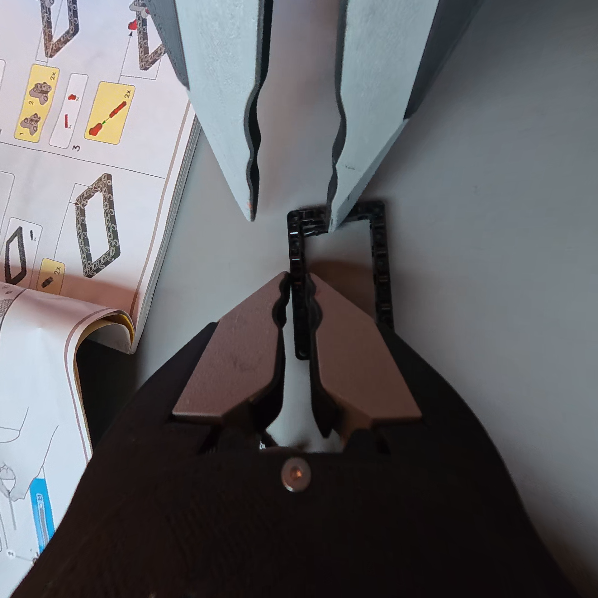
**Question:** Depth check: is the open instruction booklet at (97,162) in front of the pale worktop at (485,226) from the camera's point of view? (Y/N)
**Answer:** N.

